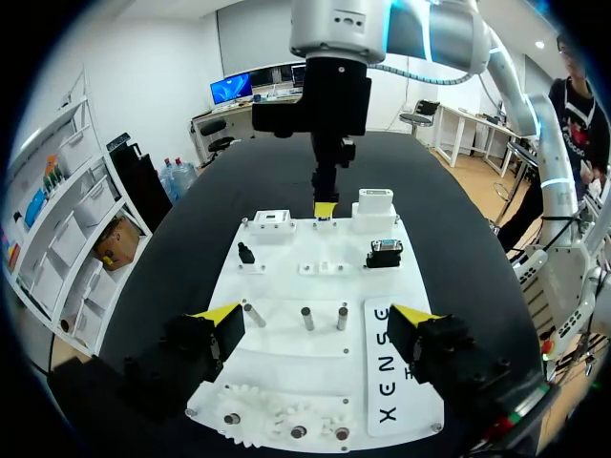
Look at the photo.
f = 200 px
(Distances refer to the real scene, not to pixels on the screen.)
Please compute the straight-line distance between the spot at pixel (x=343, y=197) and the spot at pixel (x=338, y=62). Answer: Around 242 millimetres, point to point.
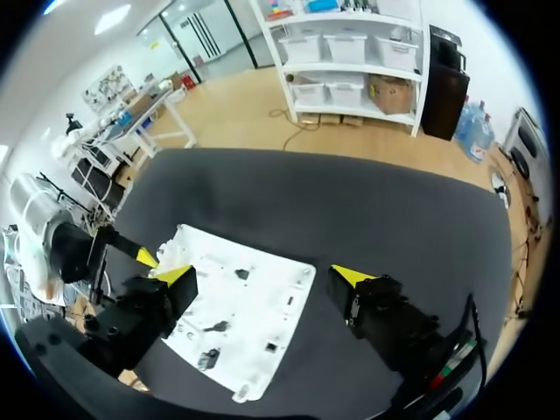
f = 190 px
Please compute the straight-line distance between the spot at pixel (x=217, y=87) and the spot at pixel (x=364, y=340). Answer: Around 3358 millimetres, point to point.
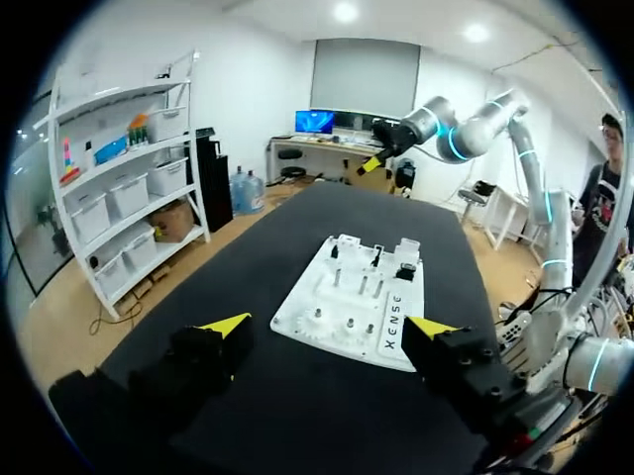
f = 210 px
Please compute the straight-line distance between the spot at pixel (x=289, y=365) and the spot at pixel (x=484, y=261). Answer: Around 2379 millimetres, point to point.
